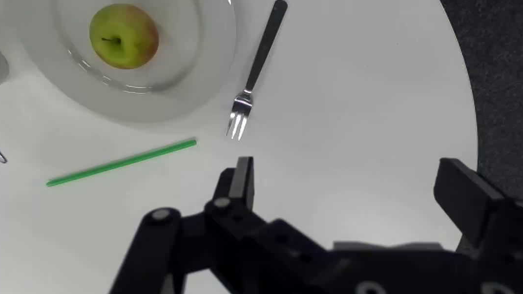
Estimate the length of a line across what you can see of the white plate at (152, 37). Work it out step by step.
True size ~ 25.0 cm
Opposite edges: (20, 37), (235, 37)
Size in pixels = 235 - 20 = 215 px
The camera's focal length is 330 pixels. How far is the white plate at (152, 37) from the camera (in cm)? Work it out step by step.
Depth = focal length * true size / size in pixels = 330 * 25.0 / 215 = 38.4 cm
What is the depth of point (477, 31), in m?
1.169
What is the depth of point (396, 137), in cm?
48.0
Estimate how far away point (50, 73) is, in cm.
41.1
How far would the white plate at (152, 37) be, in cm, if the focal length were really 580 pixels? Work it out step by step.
Depth = focal length * true size / size in pixels = 580 * 25.0 / 215 = 67.4 cm
